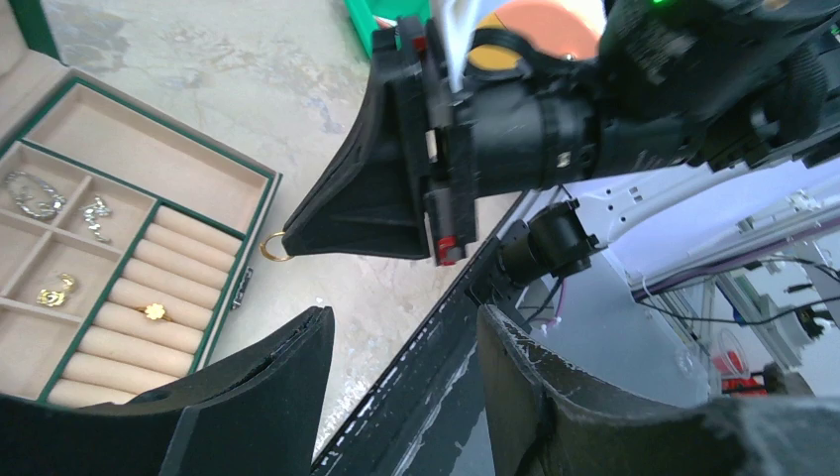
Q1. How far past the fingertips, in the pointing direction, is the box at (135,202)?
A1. 0.148 meters

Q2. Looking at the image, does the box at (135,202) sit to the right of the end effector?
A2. Nope

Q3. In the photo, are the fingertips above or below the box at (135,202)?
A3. Below

